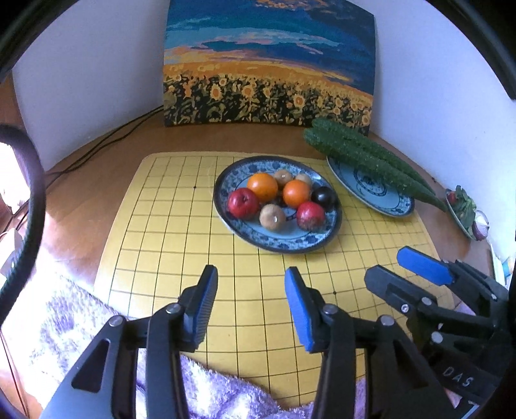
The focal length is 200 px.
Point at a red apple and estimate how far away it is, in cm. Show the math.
Position in the image: (242, 201)
Edge pixels: (231, 192), (254, 215)
Size in pixels = sqrt((254 - 231)^2 + (215 - 192)^2) = 33 px
True size ≈ 3.0 cm
Depth = focal length * true size / size in pixels = 200 * 3.0 / 33 = 18.2 cm
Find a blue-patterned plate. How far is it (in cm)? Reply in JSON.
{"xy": [289, 240], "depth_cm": 19.2}
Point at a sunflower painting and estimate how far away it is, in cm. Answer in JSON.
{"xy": [285, 61], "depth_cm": 29.8}
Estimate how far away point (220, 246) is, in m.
0.19
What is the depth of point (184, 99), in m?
0.31
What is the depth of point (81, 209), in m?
0.20
